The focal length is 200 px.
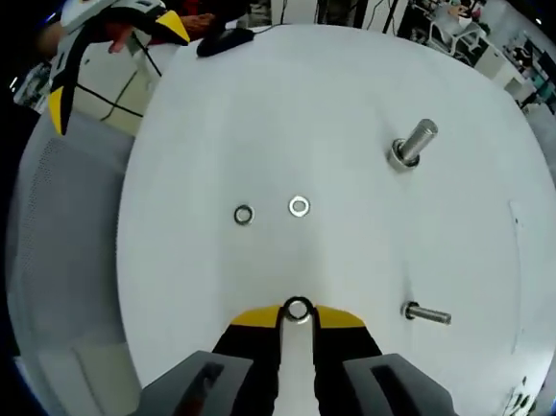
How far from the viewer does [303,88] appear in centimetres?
23.0

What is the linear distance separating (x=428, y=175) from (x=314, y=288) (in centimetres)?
18.0

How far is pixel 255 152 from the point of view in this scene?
0.662 ft

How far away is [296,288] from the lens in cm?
16.0

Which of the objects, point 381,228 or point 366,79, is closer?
point 381,228

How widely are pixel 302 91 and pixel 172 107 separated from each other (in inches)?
7.09

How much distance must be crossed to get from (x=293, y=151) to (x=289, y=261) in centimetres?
10.7

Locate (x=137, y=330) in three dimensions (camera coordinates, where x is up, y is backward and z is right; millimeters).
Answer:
(-127, -151, -154)

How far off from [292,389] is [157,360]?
14.2 cm

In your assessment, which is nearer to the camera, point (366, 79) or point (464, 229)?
point (464, 229)

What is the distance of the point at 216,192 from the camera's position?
19.1cm

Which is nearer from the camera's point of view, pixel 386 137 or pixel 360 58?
pixel 386 137

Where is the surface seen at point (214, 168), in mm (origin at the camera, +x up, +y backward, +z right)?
(41, -199, -65)

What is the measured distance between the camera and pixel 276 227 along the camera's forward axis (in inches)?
6.98

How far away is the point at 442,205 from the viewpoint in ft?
0.57

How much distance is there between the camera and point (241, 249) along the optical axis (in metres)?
0.17

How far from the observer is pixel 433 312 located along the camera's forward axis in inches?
4.41
